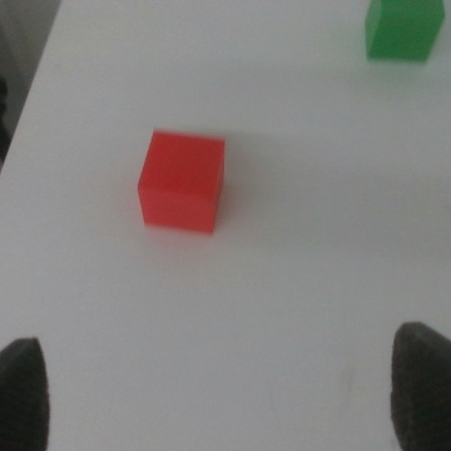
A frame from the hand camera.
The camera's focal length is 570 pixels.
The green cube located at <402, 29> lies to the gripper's right.
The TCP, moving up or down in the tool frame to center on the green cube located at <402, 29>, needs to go 4.8 centimeters up.
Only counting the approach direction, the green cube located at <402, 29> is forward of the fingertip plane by 37.5 centimeters.
